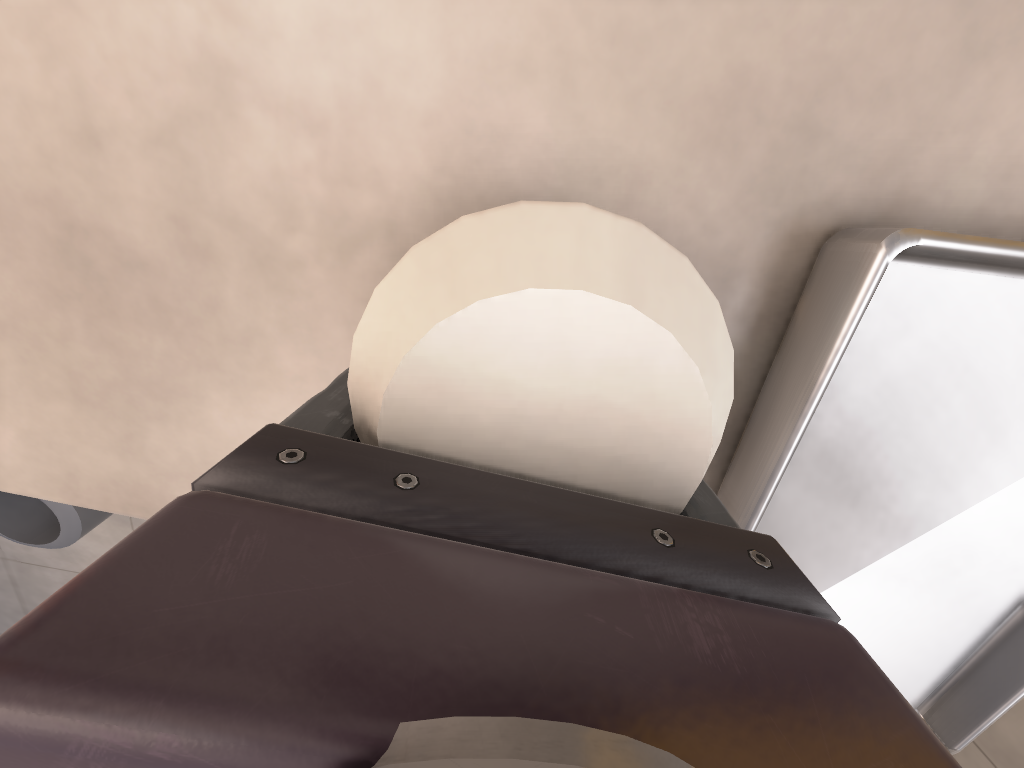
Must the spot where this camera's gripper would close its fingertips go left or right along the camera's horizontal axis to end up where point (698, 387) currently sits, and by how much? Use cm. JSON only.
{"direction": "right", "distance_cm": 3.4}

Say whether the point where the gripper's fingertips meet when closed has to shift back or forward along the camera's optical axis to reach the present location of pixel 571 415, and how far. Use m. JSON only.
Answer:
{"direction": "back", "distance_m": 0.113}

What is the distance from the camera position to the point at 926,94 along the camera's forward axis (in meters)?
0.15

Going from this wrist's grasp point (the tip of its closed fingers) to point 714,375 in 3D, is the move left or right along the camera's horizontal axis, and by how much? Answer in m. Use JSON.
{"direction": "right", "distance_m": 0.040}

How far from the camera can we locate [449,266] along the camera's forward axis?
0.07 metres

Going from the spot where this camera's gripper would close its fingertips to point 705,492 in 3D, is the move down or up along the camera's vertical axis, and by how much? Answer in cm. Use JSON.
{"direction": "down", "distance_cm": 3.5}

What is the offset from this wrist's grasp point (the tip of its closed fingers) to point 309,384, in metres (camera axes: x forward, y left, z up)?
(0.029, 0.121, -0.002)

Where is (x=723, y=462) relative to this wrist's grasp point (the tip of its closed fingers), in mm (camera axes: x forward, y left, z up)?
(46, -133, -52)

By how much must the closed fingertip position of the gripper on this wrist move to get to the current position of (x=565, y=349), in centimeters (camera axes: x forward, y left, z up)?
(-11.8, -0.8, 0.5)

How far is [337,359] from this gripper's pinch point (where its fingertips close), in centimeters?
10.4

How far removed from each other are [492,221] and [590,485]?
0.195 feet

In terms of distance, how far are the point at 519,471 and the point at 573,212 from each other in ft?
0.18

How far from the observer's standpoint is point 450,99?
0.521 ft

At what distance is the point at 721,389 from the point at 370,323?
7.8cm

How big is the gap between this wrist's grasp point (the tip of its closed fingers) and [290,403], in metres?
0.14

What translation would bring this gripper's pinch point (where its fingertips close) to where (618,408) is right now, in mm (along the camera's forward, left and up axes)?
(-114, -20, -7)

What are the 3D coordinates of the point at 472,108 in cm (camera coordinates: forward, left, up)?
(16.0, 1.7, 12.1)

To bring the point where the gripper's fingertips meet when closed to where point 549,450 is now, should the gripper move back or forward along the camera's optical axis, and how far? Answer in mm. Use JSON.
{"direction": "back", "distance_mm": 109}

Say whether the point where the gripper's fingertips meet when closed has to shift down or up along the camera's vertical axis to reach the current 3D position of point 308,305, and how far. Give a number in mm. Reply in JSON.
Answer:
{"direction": "up", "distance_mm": 41}

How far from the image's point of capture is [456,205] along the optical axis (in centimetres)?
17.5
